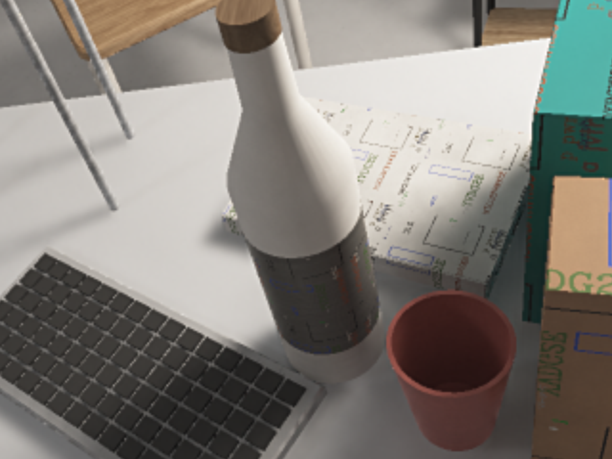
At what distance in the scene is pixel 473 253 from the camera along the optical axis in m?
0.619

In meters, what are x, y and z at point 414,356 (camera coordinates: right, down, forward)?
(0.070, 0.083, 0.538)

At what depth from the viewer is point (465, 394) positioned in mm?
466

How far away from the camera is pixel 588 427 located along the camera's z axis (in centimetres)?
46.6

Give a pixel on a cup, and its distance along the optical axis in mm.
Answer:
[452, 360], 556 mm

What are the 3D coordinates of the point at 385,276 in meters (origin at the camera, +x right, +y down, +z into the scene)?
(0.061, 0.037, 0.645)

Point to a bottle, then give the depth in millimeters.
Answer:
(299, 203), 447 millimeters

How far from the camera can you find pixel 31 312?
662 millimetres

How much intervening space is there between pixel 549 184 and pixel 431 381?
16.3 cm

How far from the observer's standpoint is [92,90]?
208.3cm

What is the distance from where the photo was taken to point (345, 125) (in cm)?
73.2

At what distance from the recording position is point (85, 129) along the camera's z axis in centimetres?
83.1

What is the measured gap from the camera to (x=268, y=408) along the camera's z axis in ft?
1.860
